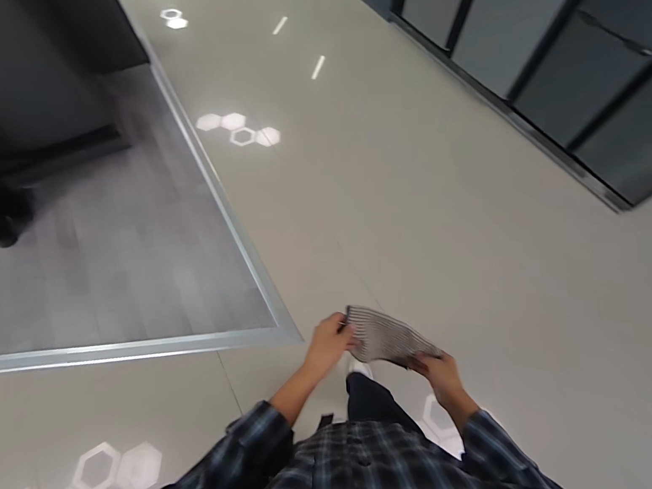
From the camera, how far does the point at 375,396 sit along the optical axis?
891 millimetres

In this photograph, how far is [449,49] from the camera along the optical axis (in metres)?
2.366

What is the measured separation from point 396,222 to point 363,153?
1.649 ft

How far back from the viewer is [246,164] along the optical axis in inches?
80.34

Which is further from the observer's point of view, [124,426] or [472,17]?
[472,17]

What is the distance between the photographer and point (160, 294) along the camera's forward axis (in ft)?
5.043

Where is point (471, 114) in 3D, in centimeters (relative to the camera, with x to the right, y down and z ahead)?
(86.6, -77.5, 175.7)

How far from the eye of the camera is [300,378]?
45.9 centimetres

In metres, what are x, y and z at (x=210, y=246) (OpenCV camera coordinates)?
(-0.648, 0.012, 1.668)

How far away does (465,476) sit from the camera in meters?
0.282

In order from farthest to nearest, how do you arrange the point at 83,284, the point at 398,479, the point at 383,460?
the point at 83,284, the point at 383,460, the point at 398,479

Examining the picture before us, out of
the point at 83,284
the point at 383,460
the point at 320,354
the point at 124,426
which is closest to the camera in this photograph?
the point at 383,460

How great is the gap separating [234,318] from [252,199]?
0.747 meters

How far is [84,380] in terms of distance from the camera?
1.129 m

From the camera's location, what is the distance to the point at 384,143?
1.858 meters

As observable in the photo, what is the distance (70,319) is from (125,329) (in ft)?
0.903

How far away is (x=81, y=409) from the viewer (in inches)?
44.85

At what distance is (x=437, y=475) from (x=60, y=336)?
1.833 metres

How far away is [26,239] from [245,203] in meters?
1.217

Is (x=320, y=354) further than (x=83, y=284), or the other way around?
(x=83, y=284)

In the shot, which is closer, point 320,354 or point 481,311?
point 320,354

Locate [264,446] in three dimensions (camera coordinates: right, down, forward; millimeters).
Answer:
(-81, 269, 396)

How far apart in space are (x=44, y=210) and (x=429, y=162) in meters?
2.272
